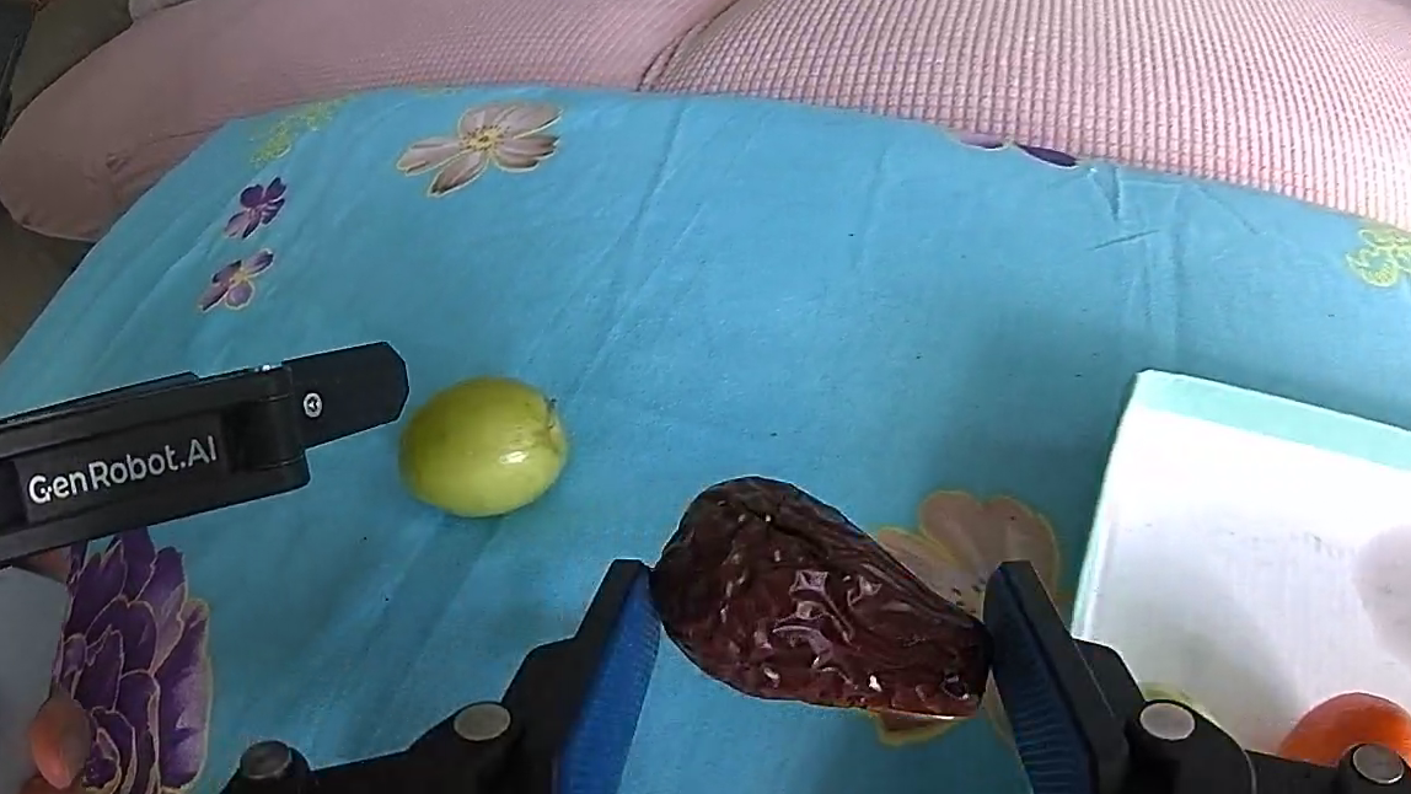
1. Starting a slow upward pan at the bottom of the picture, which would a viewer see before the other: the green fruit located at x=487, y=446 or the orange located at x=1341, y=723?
the orange
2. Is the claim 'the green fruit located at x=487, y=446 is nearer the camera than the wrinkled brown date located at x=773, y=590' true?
no
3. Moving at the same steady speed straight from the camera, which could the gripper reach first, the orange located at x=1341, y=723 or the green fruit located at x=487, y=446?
the orange
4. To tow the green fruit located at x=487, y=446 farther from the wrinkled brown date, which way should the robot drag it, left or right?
left
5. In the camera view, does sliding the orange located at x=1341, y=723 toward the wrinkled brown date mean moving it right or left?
left
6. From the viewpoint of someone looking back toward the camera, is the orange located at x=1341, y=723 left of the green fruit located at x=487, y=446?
yes
